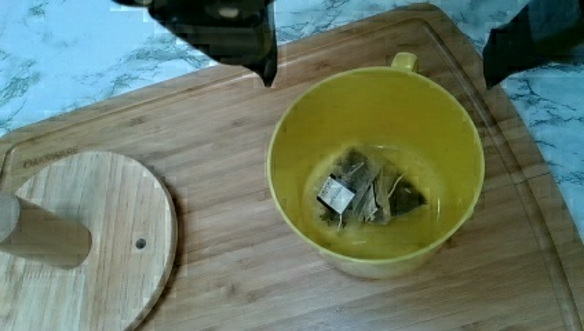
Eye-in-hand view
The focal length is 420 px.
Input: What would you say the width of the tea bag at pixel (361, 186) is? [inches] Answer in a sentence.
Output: That'd be about 2.2 inches.
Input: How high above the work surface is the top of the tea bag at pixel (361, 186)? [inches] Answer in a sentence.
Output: It reaches 1.9 inches.
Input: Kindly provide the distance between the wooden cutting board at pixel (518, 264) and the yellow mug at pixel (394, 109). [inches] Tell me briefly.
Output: Looks like 4.7 inches.
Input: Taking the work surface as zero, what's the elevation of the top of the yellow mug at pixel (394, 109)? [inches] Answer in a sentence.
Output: It reaches 4.0 inches.
